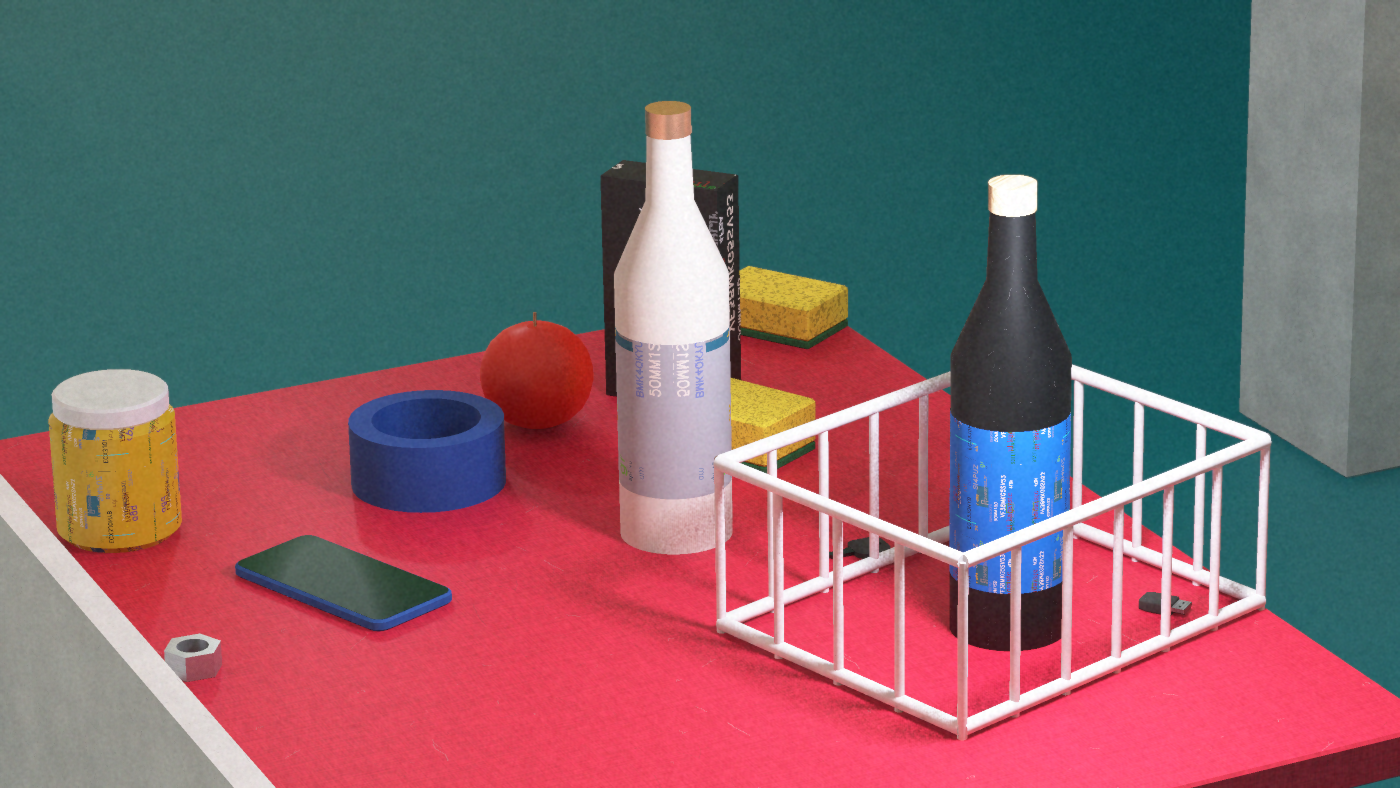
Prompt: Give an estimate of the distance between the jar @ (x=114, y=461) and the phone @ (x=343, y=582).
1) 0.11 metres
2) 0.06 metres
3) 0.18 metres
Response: 3)

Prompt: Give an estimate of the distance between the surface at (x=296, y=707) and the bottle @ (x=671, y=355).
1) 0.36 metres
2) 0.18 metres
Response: 1)

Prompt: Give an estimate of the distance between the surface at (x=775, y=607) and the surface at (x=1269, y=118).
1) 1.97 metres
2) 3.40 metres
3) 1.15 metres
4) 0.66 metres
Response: 1)

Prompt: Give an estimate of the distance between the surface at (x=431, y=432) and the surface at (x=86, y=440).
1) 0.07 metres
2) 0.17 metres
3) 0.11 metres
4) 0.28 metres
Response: 4)

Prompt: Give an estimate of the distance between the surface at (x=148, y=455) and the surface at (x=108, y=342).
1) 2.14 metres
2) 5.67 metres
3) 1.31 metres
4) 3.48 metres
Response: 1)

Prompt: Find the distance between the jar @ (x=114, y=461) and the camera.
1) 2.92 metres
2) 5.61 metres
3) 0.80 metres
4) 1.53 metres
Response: 1)

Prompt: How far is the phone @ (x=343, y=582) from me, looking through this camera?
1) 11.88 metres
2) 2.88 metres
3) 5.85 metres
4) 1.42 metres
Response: 2)

